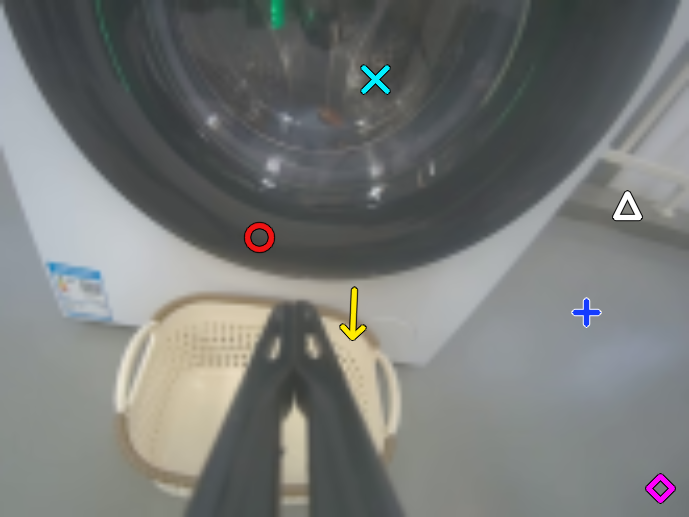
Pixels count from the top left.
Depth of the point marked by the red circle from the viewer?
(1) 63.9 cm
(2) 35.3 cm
2
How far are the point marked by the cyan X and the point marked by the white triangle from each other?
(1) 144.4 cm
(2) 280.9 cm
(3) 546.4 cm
1
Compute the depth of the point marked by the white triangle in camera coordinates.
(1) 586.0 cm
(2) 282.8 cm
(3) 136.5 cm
3
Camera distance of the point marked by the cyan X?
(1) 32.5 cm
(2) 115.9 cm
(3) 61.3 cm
1
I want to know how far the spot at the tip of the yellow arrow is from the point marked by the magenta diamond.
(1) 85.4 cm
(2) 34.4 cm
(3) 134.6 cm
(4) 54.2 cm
4
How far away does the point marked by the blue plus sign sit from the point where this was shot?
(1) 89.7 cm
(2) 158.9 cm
1
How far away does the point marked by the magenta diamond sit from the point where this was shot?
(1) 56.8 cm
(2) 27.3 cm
1
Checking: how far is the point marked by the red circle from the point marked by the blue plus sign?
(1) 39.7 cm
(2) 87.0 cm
2
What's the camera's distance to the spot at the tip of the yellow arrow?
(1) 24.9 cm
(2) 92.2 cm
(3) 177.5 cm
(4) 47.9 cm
4
